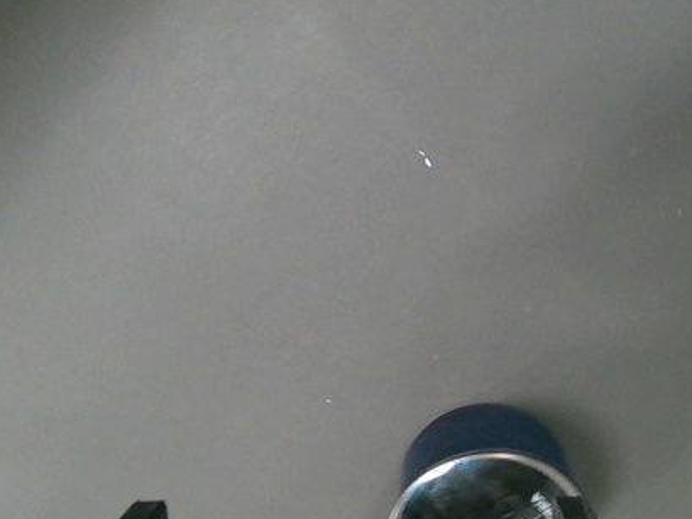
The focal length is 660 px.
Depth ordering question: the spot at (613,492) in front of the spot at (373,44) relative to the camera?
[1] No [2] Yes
1
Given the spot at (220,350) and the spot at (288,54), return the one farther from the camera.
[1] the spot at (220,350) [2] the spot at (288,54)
1
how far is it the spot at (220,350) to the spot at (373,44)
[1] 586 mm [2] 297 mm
2
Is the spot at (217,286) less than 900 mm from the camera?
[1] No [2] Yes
2
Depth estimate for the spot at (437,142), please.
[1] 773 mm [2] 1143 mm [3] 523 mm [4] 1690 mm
3
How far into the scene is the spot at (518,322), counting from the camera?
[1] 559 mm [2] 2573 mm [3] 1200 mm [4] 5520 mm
1
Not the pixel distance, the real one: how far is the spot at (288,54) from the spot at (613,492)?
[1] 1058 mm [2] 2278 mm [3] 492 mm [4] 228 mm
3
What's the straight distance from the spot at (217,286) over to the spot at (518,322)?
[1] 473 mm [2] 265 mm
2
